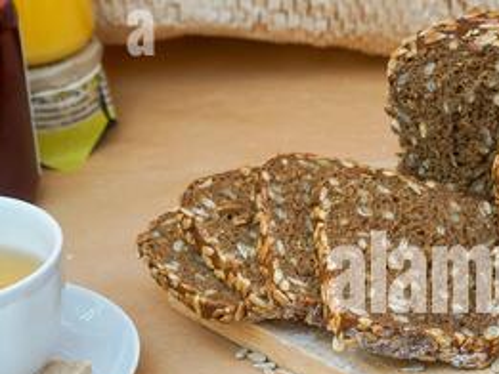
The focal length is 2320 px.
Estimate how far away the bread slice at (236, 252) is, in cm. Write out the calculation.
Edge pixels: (222, 171), (247, 318)
Actual span ≈ 6.6 cm
Apparent span = √((247 − 222)² + (318 − 171)²) = 149 px
Depth = focal length × actual span ÷ apparent span = 2320 × 6.6 ÷ 149 = 102.8 cm
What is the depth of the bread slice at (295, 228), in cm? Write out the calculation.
Edge pixels: (306, 153), (279, 319)
Actual span ≈ 7.3 cm
Apparent span = √((306 − 279)² + (319 − 153)²) = 168 px
Depth = focal length × actual span ÷ apparent span = 2320 × 7.3 ÷ 168 = 100.8 cm
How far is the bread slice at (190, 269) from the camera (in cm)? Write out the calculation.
Edge pixels: (152, 220), (227, 322)
Actual span ≈ 5.6 cm
Apparent span = √((227 − 152)² + (322 − 220)²) = 127 px
Depth = focal length × actual span ÷ apparent span = 2320 × 5.6 ÷ 127 = 102.3 cm
